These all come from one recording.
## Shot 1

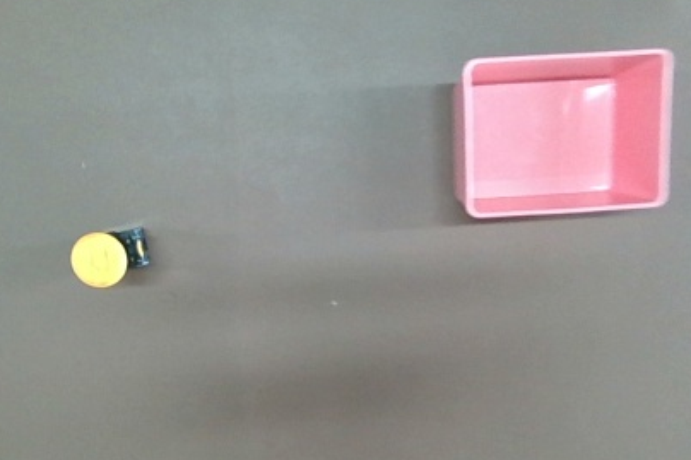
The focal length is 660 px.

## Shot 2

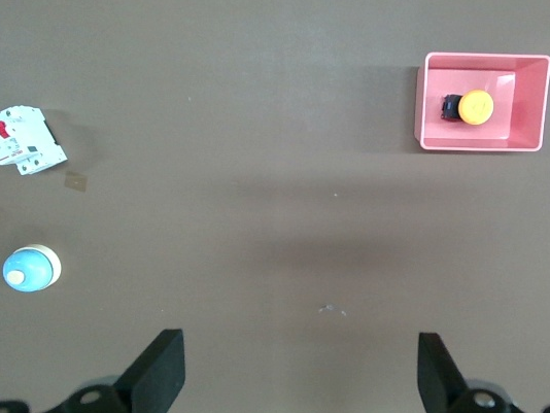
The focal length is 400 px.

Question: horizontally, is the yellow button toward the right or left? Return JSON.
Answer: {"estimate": "right"}

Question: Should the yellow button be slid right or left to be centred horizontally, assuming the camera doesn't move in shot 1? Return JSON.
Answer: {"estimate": "right"}

